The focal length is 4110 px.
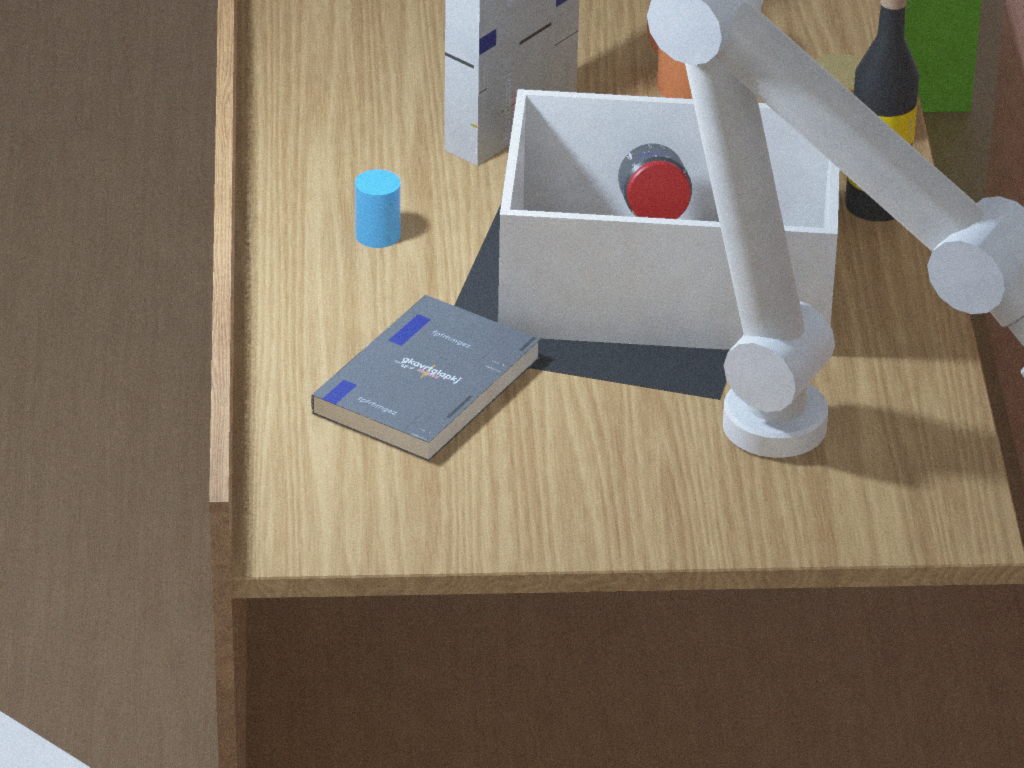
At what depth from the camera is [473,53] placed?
4917mm

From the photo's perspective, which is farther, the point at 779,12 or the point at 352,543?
the point at 779,12

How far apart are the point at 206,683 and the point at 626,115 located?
0.94 m

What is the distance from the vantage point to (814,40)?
206.73 inches

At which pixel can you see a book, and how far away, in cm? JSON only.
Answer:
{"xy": [425, 377], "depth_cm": 461.8}

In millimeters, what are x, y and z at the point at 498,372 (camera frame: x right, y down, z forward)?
(-15, -13, 4628)

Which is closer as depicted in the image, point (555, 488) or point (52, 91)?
point (555, 488)

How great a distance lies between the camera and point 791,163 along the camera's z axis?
191.10 inches

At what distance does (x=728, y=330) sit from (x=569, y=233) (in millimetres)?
222

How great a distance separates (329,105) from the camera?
5.11 meters

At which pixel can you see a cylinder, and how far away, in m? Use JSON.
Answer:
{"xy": [377, 208], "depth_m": 4.832}

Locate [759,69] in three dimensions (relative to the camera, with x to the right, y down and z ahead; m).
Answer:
(0.259, -0.329, 4.300)

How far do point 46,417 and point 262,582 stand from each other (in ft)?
4.29

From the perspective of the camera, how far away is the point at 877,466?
4.55m

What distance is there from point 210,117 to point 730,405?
184.4 centimetres

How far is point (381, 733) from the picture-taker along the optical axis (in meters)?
5.12

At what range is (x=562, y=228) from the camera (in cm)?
463.1

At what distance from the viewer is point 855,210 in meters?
4.93

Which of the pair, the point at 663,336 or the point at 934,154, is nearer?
the point at 663,336
